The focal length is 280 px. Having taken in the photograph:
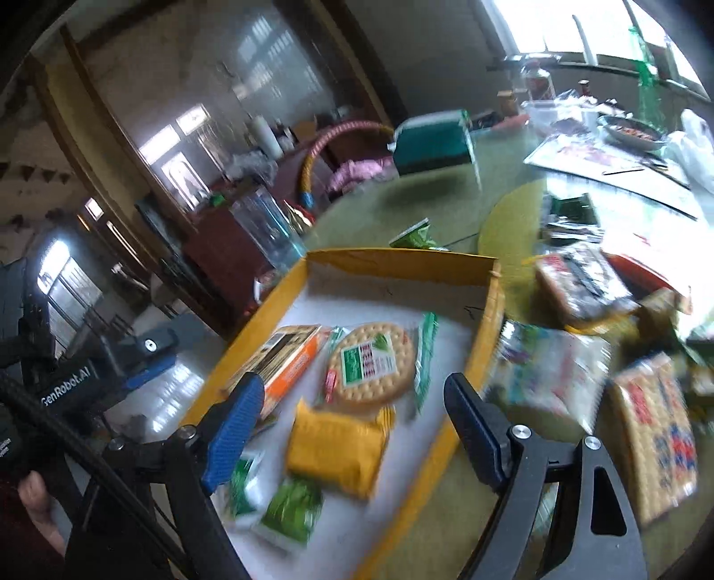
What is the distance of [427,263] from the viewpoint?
9.52 inches

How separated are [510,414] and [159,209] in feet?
4.485

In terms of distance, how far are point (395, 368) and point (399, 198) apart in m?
0.328

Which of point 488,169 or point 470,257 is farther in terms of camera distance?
point 488,169

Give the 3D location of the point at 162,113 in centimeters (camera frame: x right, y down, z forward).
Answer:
(-91.8, -90.1, 83.6)

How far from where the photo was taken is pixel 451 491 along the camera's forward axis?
0.159 meters

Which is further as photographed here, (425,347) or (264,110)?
(264,110)

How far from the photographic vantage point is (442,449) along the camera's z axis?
0.134 meters

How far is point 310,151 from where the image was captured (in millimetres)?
1194

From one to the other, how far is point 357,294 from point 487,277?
13.7cm

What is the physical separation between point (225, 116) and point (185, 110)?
21.5 centimetres

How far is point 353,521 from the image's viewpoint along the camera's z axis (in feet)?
0.477

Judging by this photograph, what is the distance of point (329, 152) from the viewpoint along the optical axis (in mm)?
1295

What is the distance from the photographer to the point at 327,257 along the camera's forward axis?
1.029ft

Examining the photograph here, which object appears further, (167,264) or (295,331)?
(167,264)

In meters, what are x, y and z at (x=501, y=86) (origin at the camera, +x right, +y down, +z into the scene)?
(0.825, -1.204, 1.011)

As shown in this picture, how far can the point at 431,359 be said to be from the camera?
20.8 centimetres

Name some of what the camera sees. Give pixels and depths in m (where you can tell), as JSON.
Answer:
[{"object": "round biscuit", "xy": [370, 362], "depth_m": 0.213}, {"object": "square cracker pack", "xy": [656, 437]}, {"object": "table", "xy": [401, 196], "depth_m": 0.435}, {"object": "yellow packet", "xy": [338, 446], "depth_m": 0.165}, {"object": "teal box", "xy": [430, 142], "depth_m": 0.399}]
